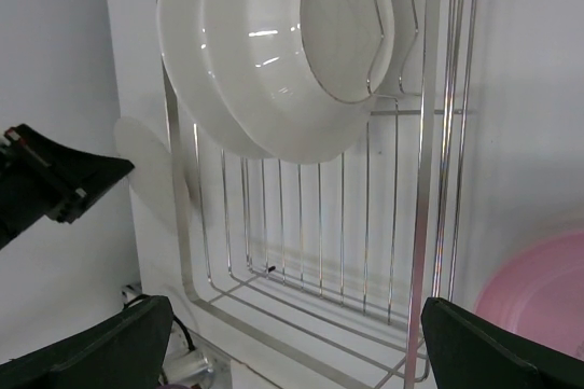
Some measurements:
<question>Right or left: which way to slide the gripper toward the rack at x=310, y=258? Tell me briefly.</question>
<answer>That's right.</answer>
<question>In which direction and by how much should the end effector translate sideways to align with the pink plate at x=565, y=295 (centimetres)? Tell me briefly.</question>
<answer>For the pink plate at x=565, y=295: 19.5 cm right.</answer>
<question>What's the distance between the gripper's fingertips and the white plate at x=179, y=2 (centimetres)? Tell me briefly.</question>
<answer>Estimated at 23.9 cm.</answer>
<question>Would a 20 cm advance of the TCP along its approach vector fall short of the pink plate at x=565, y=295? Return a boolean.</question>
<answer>False</answer>
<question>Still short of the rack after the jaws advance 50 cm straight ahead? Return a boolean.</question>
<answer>False</answer>
